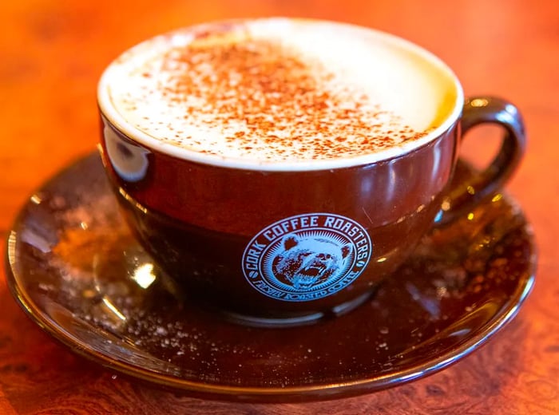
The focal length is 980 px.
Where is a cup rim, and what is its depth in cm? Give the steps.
Position in the image: (286, 164)
Opposite edges: (110, 122), (461, 106)
Size in the image = √((461 − 110)² + (122 − 106)²) = 351 px
Real size ≈ 9.6 cm
Distance = focal length × real size ÷ size in the image = 980 × 9.6 ÷ 351 = 26.8 cm
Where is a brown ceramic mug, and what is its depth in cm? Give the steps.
Position in the image: (290, 159)
Opposite edges: (105, 162), (520, 156)
Size in the image = √((520 − 105)² + (162 − 156)²) = 415 px
Real size ≈ 12.1 cm
Distance = focal length × real size ÷ size in the image = 980 × 12.1 ÷ 415 = 28.6 cm
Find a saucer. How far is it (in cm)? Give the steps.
Position in the image: (258, 361)
Opposite edges: (10, 286), (509, 318)
Size in the image = √((509 − 10)² + (318 − 286)²) = 500 px
Real size ≈ 15.1 cm
Distance = focal length × real size ÷ size in the image = 980 × 15.1 ÷ 500 = 29.6 cm
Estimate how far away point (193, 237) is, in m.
0.275
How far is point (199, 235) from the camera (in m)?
0.273
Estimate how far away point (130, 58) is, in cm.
31.9
